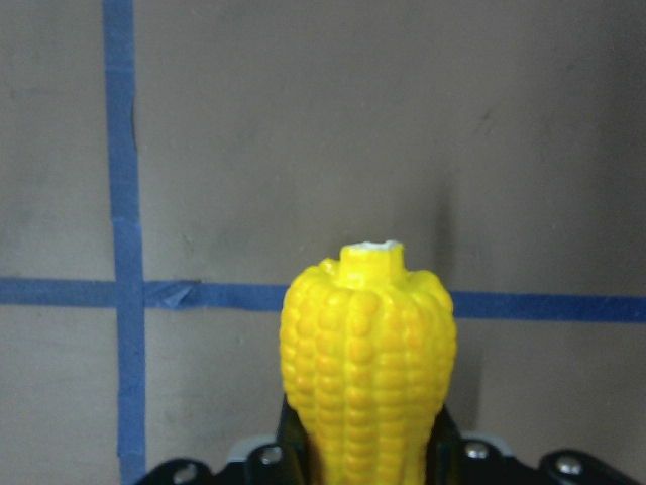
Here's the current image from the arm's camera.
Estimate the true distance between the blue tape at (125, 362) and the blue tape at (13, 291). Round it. About 5 cm, straight-line.
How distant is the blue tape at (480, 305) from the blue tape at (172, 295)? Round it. About 11 cm, straight-line.
